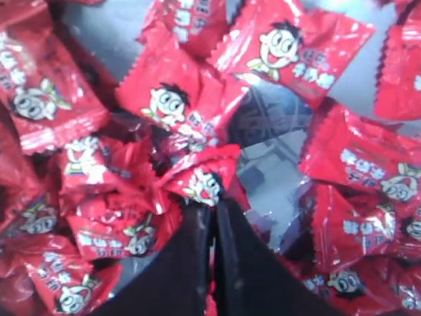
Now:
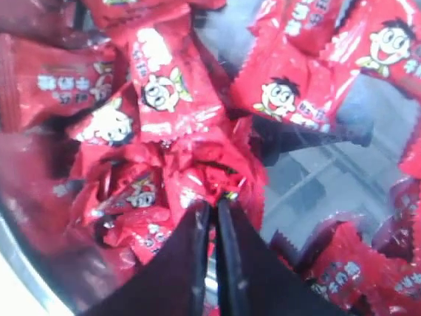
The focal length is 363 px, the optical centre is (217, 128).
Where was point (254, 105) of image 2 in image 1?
[142, 110]
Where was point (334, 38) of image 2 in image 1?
[225, 38]
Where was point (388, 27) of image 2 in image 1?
[276, 29]
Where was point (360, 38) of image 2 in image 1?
[251, 39]
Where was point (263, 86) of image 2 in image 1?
[152, 90]
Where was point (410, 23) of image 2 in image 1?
[297, 26]
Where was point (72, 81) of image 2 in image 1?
out of view
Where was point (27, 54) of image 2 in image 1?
out of view
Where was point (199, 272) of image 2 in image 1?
on the gripper
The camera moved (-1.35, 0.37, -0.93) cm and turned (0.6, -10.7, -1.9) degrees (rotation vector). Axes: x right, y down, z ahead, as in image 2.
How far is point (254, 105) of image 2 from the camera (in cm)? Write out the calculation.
Same point in image 1: (142, 110)
Lens distortion: small
Corrected for the turn = (142, 110) rotated by (-0.6, 10.7, 1.9) degrees = (211, 113)
Shift in x = 211 − 254 = -43 px
Pixels from centre = 211 − 217 = -6 px
Depth = (focal length × move right − pixels from centre × move ahead) / shift = (363 × (-1.35) − (-6) × (-0.93)) / (-43) = (-490.05 − 5.58) / (-43) = -495.63 / (-43) = 11.5 cm
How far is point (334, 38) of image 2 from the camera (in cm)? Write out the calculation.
Same point in image 1: (225, 38)
Lens distortion: small
Corrected for the turn = (225, 38) rotated by (-0.6, 10.7, 1.9) degrees = (297, 42)
Shift in x = 297 − 334 = -37 px
Pixels from centre = 297 − 217 = 80 px
Depth = (focal length × move right − pixels from centre × move ahead) / shift = (363 × (-1.35) − 80 × (-0.93)) / (-37) = (-490.05 − (-74.4)) / (-37) = -415.65 / (-37) = 11.2 cm
